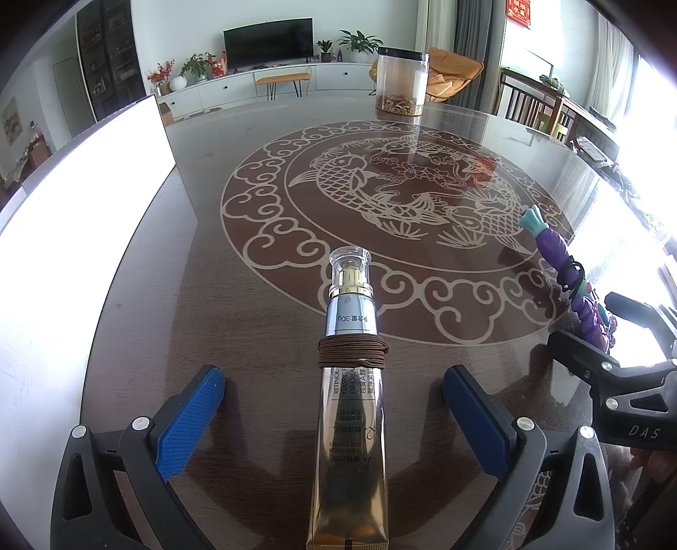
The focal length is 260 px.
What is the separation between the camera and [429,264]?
0.154 m

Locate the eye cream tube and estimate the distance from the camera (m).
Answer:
(350,406), 0.090 m

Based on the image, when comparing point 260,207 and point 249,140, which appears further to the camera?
point 249,140

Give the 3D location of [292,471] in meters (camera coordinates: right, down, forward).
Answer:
(-0.017, 0.075, 0.090)

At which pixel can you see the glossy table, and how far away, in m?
(254, 262), 0.155 m

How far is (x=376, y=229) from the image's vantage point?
172mm

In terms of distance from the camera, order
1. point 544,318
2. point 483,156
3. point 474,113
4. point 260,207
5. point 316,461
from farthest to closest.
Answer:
point 474,113, point 483,156, point 260,207, point 544,318, point 316,461

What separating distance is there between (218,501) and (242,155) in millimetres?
301

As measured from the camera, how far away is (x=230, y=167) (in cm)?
23.3

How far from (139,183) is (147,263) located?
0.318 ft

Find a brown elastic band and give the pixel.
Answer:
(353,353)

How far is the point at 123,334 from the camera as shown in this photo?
4.93 inches

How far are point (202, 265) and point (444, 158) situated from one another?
26.4 centimetres

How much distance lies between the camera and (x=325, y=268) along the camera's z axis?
152 millimetres

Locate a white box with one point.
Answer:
(85, 237)

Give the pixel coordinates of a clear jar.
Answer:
(401, 83)

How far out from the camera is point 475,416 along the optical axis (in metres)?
0.076

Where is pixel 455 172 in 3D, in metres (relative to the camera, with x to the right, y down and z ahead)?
(0.127, -0.124, 0.227)

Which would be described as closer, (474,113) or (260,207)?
(260,207)

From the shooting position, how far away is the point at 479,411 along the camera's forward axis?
7.4cm

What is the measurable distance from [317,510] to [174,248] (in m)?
0.185

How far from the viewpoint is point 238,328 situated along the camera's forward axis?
13.0 cm
